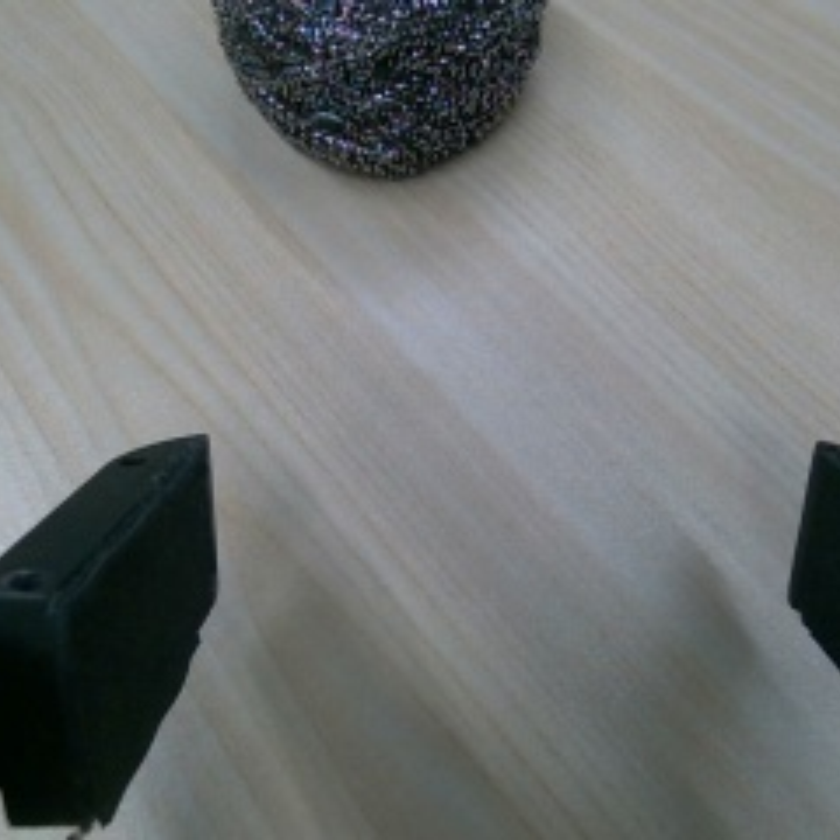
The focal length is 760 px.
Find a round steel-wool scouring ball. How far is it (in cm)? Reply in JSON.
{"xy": [383, 78], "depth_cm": 12.0}
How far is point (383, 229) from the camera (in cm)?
14.1
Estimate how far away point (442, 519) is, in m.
0.120
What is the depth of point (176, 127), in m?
0.150
